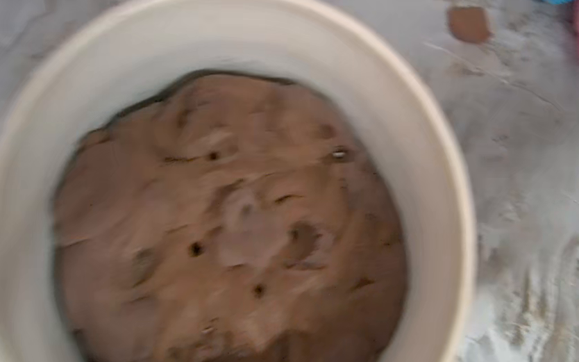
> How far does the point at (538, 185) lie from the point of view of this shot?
0.409 m.
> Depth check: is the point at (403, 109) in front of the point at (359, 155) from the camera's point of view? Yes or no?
Yes.
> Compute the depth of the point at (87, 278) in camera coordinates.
0.233 m.
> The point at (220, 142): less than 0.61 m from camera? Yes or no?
Yes.
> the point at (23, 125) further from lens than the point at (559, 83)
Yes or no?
No.
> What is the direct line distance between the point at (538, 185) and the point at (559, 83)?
0.098 m.
